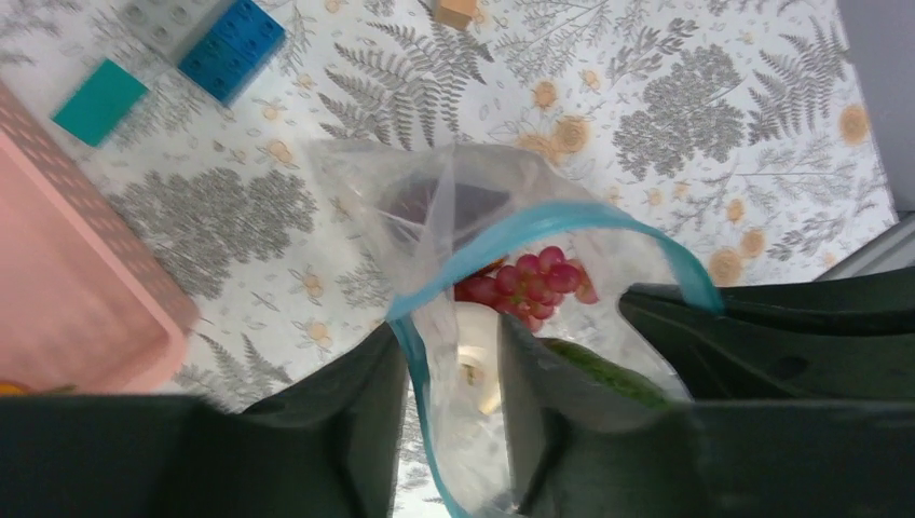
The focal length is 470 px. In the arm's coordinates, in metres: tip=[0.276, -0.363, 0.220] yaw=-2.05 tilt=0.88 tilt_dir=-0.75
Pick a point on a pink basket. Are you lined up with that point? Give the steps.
Pink basket: pixel (99, 315)
Spot straight below the gripper: (372, 279)
Offset right in the picture ≈ -0.175 m
Offset up in the picture ≈ -0.020 m
Picture right, in the arm's axes = (cos(yaw), sin(yaw)) = (cos(-2.05), sin(-2.05)) = (-0.461, -0.887)
Picture up, in the arm's axes = (-sin(yaw), cos(yaw)) = (0.887, -0.461)
Move = offset right × picture right + offset up × picture up = -0.175 × (-0.461, -0.887) + (-0.020) × (0.887, -0.461) = (0.063, 0.164) m
Target = tip + move = (0.276, -0.363) + (0.063, 0.164) = (0.339, -0.199) m
Distance to move = √(0.063² + 0.164²) = 0.176 m
Lined up (within 0.02 m)? 0.176 ≥ 0.02, so no
